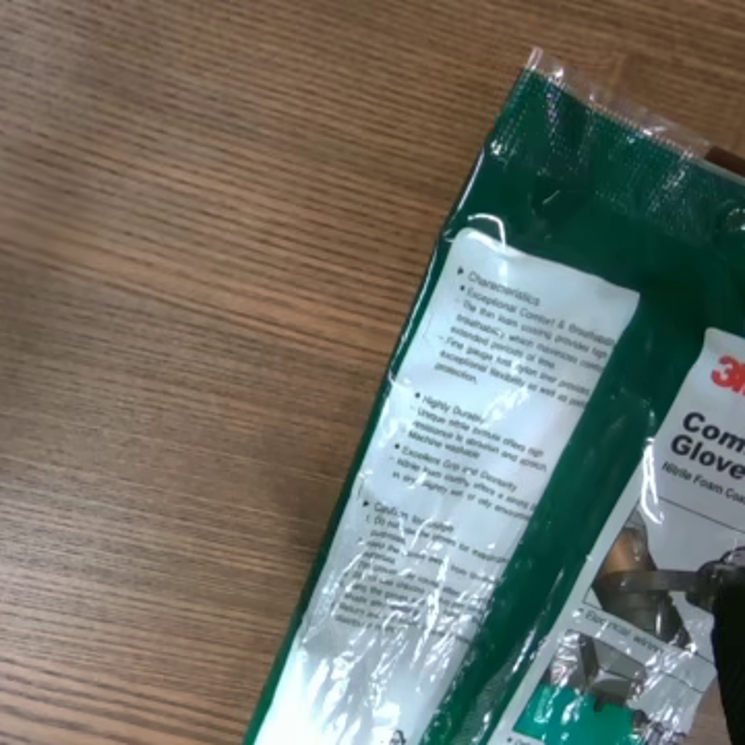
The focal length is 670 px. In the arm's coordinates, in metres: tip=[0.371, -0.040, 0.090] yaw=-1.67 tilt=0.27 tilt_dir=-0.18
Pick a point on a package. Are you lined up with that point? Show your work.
Package: pixel (667, 340)
Spot straight below the gripper: (353, 425)
Offset right in the image ≈ 0.082 m
Offset up in the image ≈ 0.028 m
Image right, in the arm's axes = (cos(yaw), sin(yaw)) = (cos(-1.67), sin(-1.67)) = (-0.099, -0.995)
Image up, in the arm's axes = (-sin(yaw), cos(yaw)) = (0.995, -0.099)
Move = offset right * image right + offset up * image up = 0.082 * (-0.099, -0.995) + 0.028 * (0.995, -0.099) = (0.020, -0.084) m
New position = tip + move = (0.371, -0.040) + (0.020, -0.084) = (0.391, -0.124) m
Distance to move = sqrt(0.020^2 + (-0.084)^2) = 0.086 m
Lined up (within 0.02 m)? 0.086 >= 0.02, so no
